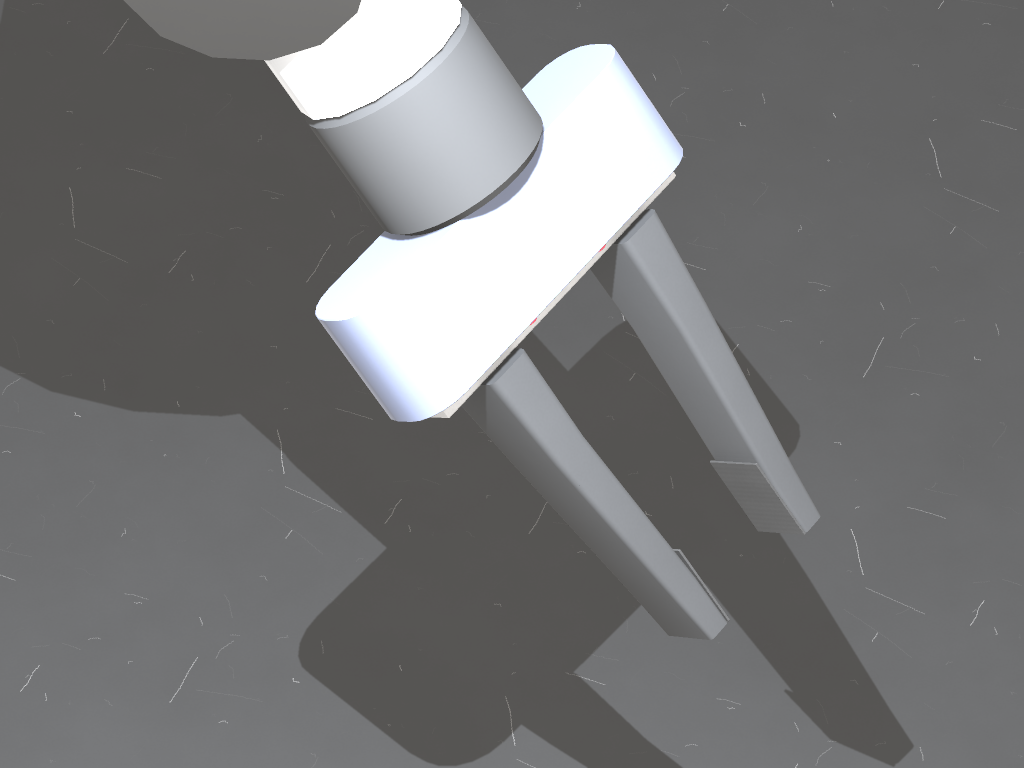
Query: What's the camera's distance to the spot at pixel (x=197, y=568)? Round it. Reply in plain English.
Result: About 6 ft.
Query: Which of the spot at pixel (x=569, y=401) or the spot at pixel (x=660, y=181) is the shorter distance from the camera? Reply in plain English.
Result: The spot at pixel (x=660, y=181) is the nearer one.
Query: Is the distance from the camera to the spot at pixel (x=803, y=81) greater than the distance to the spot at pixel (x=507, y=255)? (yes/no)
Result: yes
